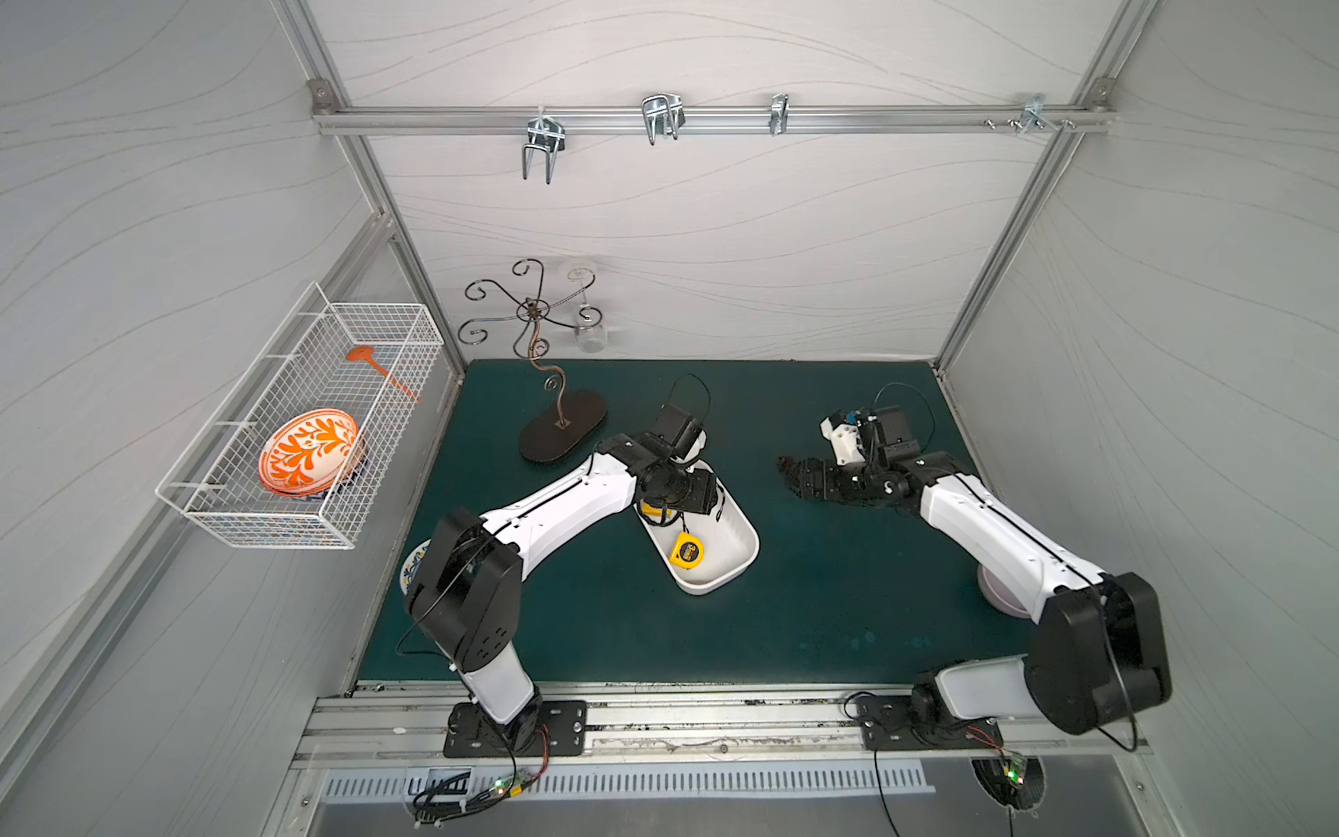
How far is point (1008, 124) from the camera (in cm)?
80.8
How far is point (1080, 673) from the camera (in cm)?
42.6
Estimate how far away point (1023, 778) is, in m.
0.71
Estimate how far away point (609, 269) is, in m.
1.08
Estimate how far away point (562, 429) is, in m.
1.09
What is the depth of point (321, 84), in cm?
76.3
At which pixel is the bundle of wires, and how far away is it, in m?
(512, 782), 0.687 m
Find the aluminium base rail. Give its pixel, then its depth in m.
(341, 732), 0.757 m
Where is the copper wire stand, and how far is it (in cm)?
(581, 413), 108.8 cm
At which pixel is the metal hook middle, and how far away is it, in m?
(664, 113), 0.782 m
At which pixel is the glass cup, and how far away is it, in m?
(591, 335), 1.027 m
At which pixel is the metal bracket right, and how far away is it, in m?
(1032, 116), 0.785 m
